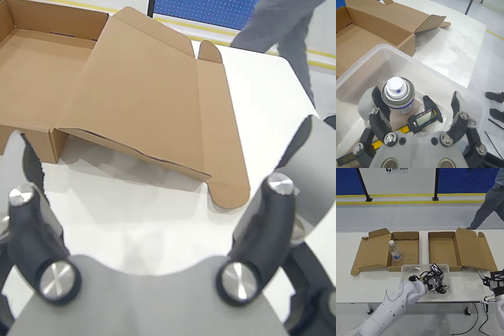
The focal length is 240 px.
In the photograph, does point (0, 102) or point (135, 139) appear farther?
point (0, 102)

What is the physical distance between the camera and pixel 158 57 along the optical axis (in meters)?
0.419

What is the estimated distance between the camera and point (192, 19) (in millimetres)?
2129

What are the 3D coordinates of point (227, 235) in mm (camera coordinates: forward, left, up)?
(307, -71, -79)

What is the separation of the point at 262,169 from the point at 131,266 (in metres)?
0.231

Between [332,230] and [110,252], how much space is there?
28.7cm

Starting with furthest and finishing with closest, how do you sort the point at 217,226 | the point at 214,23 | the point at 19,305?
1. the point at 214,23
2. the point at 217,226
3. the point at 19,305

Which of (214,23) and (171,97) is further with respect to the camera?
(214,23)

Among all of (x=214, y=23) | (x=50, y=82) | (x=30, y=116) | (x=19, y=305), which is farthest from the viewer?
(x=214, y=23)

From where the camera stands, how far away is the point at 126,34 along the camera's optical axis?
409mm

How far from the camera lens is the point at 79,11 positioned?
1.368 feet

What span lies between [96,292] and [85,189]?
0.822ft

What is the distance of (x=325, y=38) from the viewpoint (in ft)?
7.207

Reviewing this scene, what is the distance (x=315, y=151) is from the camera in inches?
3.44

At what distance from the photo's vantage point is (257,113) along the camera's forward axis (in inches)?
17.46

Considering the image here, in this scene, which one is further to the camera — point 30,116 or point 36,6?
point 36,6

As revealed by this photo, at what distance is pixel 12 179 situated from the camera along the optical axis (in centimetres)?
8.8

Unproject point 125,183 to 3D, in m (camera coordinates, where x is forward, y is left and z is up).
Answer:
(0.314, 0.055, -0.021)

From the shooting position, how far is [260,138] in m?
0.407

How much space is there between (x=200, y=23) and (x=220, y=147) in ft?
7.428

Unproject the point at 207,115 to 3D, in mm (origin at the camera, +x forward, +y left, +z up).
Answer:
(403, -69, 88)

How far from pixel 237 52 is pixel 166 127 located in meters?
0.359

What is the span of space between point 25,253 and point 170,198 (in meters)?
0.251
